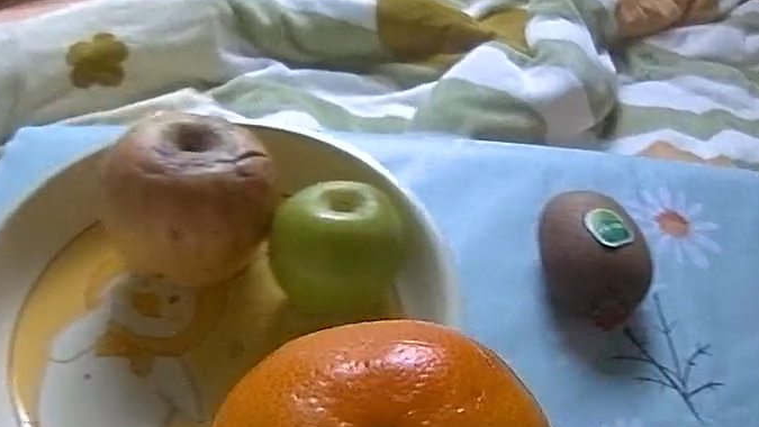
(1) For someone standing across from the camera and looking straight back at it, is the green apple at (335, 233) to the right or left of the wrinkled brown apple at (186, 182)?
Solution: Left.
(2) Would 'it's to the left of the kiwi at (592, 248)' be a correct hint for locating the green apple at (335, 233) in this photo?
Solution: Yes.
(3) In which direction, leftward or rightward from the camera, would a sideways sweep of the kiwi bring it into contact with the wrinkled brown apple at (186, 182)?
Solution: Leftward.
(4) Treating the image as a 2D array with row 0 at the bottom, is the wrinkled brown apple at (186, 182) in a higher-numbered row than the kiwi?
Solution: Yes.
